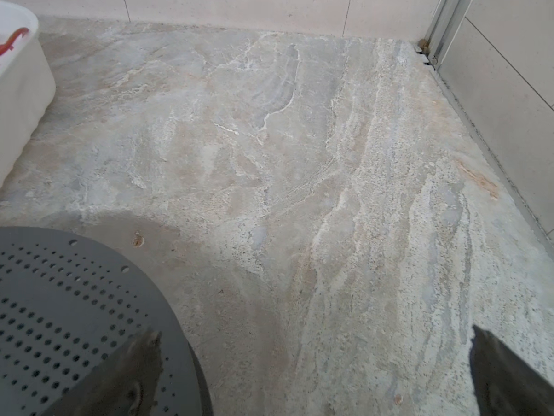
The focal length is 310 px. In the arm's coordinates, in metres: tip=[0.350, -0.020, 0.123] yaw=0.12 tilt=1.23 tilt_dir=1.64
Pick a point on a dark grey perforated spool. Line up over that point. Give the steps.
Dark grey perforated spool: at (22, 302)
Where the gripper would land: (280, 415)
Offset right in the picture ≈ -0.118 m
Offset up in the picture ≈ 0.026 m
Picture right, in the arm's axes = (cos(yaw), sin(yaw)) = (cos(0.12), sin(0.12)) = (0.993, 0.120)
Picture up, in the arm's axes = (-sin(yaw), cos(yaw)) = (-0.120, 0.993)
Move = offset right * picture right + offset up * picture up = -0.118 * (0.993, 0.120) + 0.026 * (-0.120, 0.993) = (-0.120, 0.012) m
New position = tip + move = (0.350, -0.020) + (-0.120, 0.012) = (0.230, -0.008) m
Length of the move = sqrt((-0.120)^2 + 0.012^2) = 0.121 m
Lined up to begin with (within 0.02 m)? 0.121 >= 0.02, so no
